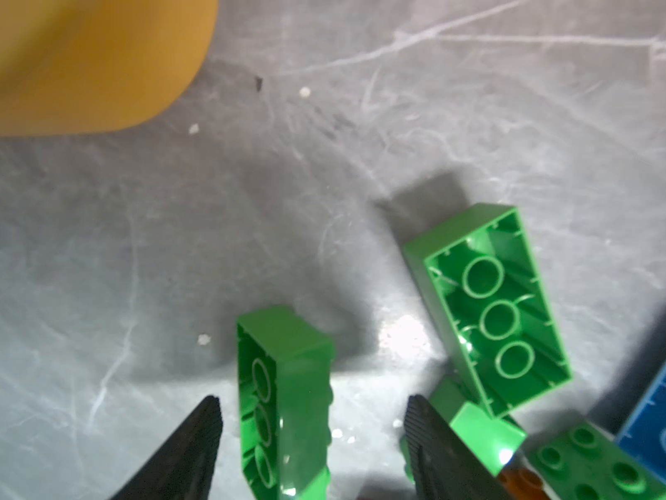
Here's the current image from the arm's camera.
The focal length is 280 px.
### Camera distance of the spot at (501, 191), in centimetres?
10.9 cm

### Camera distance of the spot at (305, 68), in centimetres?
9.3 cm

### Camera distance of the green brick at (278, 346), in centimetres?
8.2 cm

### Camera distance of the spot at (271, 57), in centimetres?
9.1 cm

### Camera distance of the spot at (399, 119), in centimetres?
10.0 cm

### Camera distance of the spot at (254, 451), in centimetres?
9.4 cm

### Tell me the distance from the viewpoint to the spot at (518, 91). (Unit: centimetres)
10.2 cm

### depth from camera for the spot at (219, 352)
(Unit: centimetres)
11.0 cm

